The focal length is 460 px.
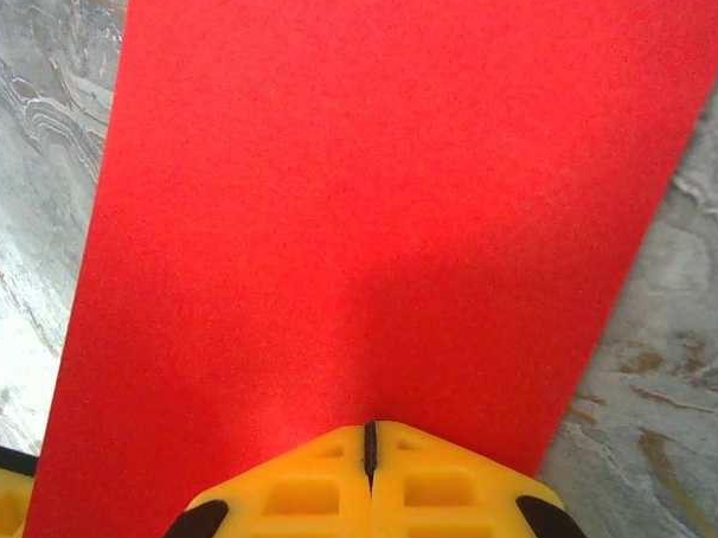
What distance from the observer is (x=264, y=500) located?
0.213ft

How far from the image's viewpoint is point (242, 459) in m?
0.099

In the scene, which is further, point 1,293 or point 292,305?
point 1,293

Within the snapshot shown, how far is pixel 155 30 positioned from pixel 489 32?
0.059m

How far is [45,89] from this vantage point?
0.140 m

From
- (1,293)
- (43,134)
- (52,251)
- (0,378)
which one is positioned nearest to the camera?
(43,134)

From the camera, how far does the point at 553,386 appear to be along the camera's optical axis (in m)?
0.069

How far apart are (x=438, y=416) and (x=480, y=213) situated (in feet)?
0.120

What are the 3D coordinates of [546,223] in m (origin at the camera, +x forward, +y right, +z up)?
(0.063, 0.026, 0.006)

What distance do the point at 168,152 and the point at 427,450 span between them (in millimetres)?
71

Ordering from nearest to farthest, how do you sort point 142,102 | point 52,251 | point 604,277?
1. point 604,277
2. point 142,102
3. point 52,251

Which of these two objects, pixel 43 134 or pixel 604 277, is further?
pixel 43 134

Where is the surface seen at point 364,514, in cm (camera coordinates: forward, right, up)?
(6.0, 0.1, -3.2)

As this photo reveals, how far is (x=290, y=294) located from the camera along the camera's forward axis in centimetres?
8.7

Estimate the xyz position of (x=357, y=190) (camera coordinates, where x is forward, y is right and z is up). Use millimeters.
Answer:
(76, 0, 13)

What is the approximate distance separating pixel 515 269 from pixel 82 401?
98 millimetres

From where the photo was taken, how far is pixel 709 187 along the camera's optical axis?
0.052 metres

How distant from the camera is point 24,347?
0.222 meters

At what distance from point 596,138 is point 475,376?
0.131 feet

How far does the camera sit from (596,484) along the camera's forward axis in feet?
0.228

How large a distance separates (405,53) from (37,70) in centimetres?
13.0

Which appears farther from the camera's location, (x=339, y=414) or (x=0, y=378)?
(x=0, y=378)

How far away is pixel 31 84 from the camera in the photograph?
145 mm
